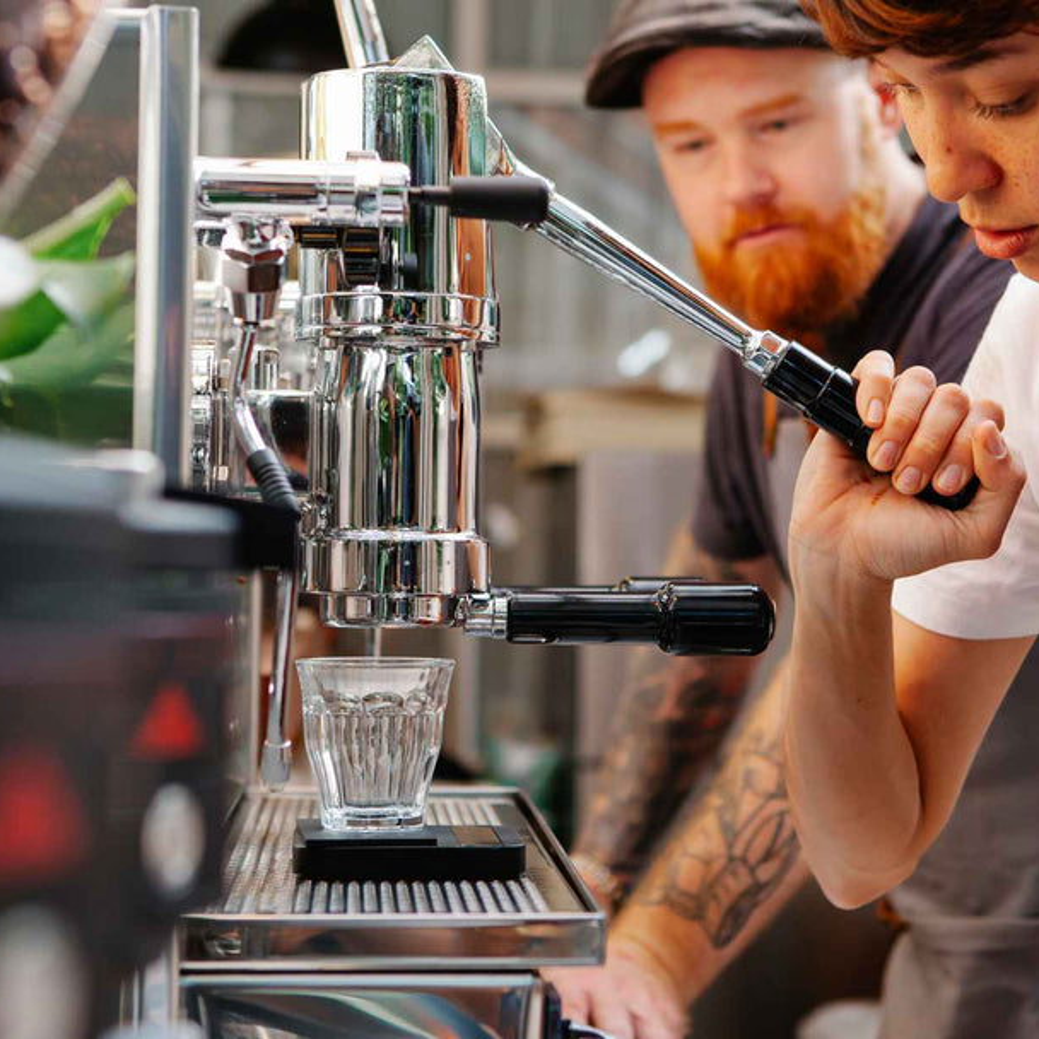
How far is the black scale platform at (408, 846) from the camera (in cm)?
64.2
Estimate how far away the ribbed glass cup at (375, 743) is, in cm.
70.5
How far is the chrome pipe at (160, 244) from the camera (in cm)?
55.5
